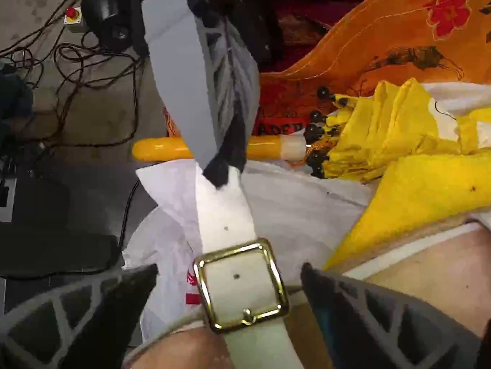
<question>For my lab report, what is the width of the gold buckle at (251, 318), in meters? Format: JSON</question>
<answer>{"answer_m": 0.028}</answer>
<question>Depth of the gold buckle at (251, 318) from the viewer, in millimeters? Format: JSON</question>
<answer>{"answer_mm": 114}</answer>
